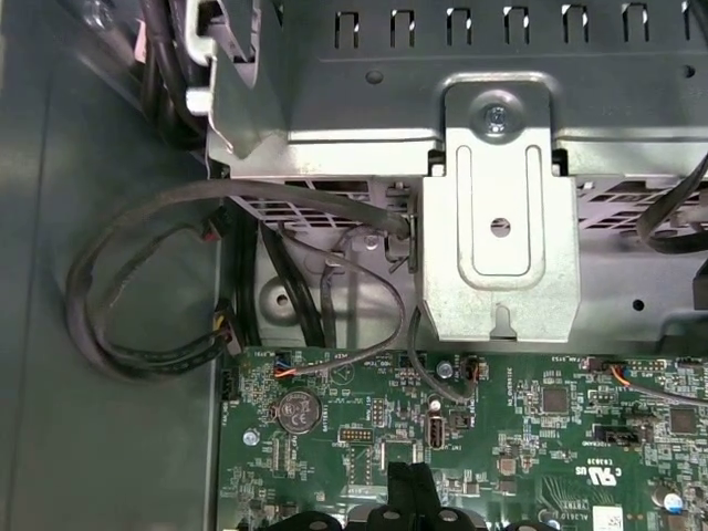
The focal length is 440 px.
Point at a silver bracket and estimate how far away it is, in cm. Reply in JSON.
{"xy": [500, 216], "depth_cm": 13.6}
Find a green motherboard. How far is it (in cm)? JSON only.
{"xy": [554, 445], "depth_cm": 20.4}
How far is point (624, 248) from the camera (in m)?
0.22
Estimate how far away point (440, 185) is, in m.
0.14
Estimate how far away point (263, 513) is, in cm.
21.0
